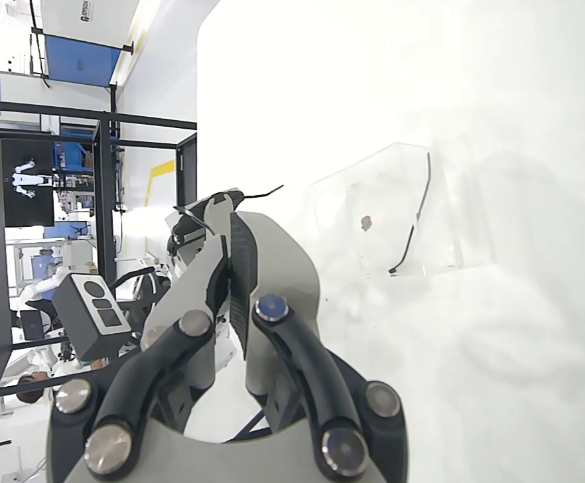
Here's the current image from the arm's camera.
Query: Check whether the distance from the camera to the spot at pixel (x=164, y=18) exceeds 500 cm.
Result: No.
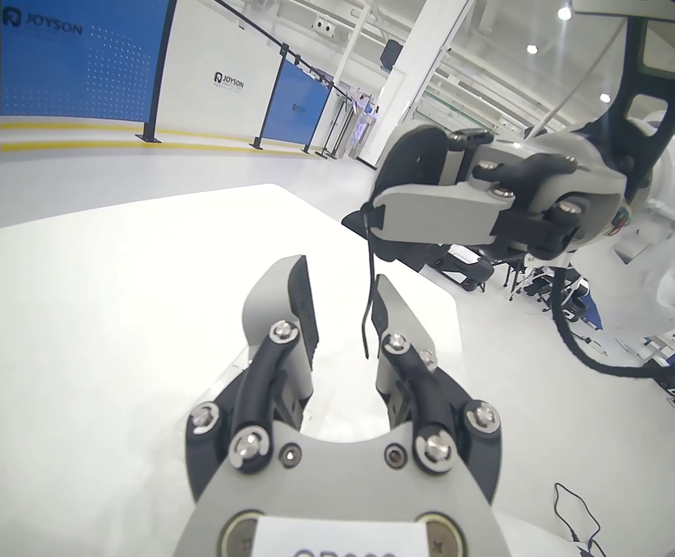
Query: Check whether the distance from the camera to the white table at (x=132, y=296) exceeds 13 cm.
Result: Yes.
